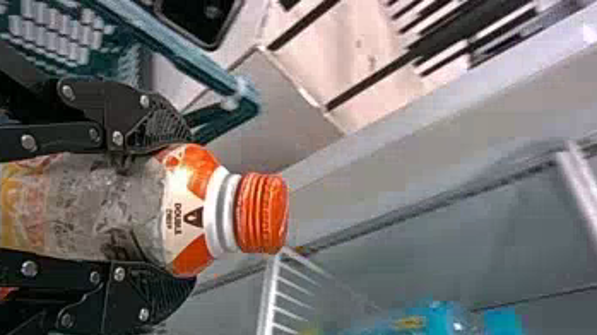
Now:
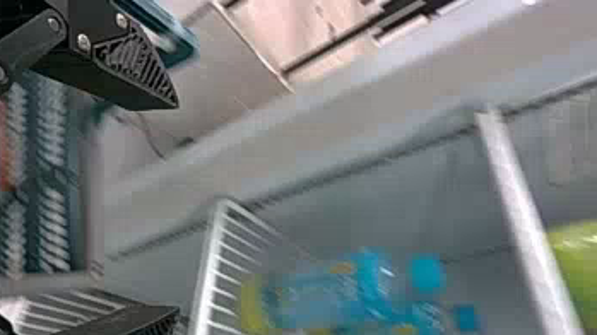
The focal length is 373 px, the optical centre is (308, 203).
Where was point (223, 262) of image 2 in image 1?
[279, 312]
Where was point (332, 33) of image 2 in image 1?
[373, 64]
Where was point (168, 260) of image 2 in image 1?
[222, 303]
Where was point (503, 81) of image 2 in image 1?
[585, 115]
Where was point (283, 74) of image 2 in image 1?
[326, 108]
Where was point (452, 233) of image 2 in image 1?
[524, 273]
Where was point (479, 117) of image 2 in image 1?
[559, 154]
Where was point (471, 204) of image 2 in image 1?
[546, 243]
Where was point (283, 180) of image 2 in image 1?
[339, 224]
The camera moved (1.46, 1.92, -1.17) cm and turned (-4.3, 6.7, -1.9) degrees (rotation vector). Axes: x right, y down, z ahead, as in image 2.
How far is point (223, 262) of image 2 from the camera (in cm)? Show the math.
In image 1: (279, 312)
Lens distortion: small
Without the rotation = (279, 312) rotated by (4.3, -6.7, 1.9) degrees = (232, 282)
Shift in y = 282 - 262 = 20 px
Pixels from centre = 282 - 203 = 79 px
Depth = (focal length * move down - pixels from centre * move ahead) / shift = (373 * 1.92 - 79 * (-1.17)) / 20 = (716.16 - (-92.43)) / 20 = 808.59 / 20 = 40.4 cm
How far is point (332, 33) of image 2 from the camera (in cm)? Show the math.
In image 1: (373, 64)
Lens distortion: small
Without the rotation = (373, 64) rotated by (4.3, -6.7, 1.9) degrees = (335, 35)
Shift in x = 335 - 332 = 3 px, too small to triangulate
Depth by eye: about 173.4 cm
